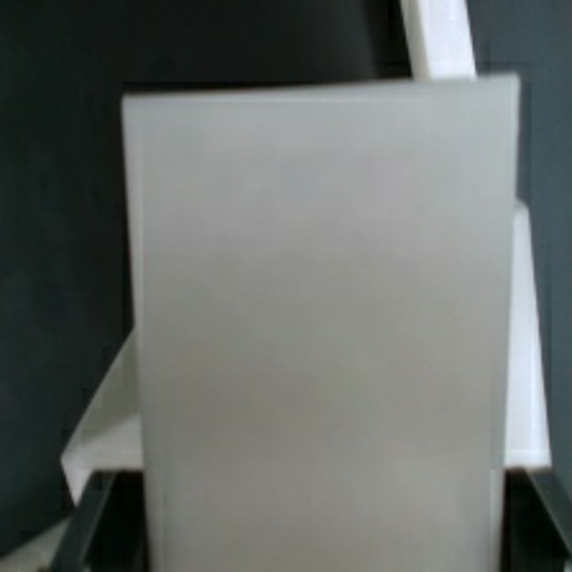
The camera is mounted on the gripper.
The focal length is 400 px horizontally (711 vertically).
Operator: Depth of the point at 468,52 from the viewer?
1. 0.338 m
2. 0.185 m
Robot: 2
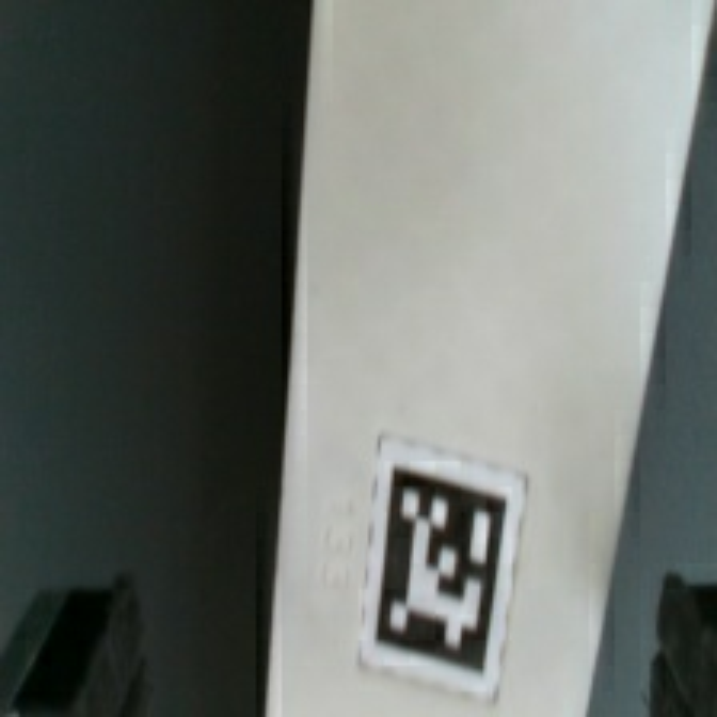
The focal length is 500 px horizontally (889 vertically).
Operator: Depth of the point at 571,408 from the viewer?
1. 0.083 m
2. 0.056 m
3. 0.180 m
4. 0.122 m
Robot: 1
